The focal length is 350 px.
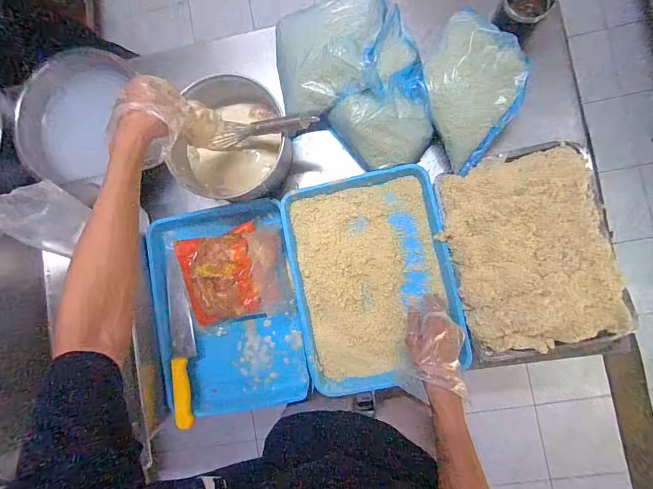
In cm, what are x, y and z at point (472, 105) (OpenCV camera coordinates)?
(26.3, -25.0, 62.7)

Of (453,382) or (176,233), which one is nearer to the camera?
(453,382)

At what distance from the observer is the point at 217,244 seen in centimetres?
68.6

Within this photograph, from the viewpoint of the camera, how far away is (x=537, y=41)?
0.714 m

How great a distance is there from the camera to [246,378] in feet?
2.413

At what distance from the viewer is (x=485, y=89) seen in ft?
2.021

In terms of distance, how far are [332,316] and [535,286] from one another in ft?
1.201

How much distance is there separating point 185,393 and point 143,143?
0.500m

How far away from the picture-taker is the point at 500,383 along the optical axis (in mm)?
1472

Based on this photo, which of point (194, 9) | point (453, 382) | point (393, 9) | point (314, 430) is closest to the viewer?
point (453, 382)

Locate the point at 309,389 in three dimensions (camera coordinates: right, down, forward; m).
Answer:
(-0.033, 0.285, 0.685)

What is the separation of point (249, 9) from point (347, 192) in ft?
5.090

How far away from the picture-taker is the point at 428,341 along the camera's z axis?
1.759ft

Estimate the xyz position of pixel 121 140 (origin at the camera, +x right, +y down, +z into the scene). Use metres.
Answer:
(-0.256, -0.130, 0.435)

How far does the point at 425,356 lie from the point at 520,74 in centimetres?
50.6

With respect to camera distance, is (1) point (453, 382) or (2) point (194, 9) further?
(2) point (194, 9)

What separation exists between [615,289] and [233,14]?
2.003 m

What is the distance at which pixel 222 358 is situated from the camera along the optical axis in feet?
2.422

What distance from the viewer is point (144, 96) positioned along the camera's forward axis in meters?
0.464

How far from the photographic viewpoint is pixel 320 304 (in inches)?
27.79

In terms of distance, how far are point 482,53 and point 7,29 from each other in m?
1.245

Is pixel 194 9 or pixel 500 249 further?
pixel 194 9

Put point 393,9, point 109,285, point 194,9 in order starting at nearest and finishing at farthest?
point 109,285 → point 393,9 → point 194,9
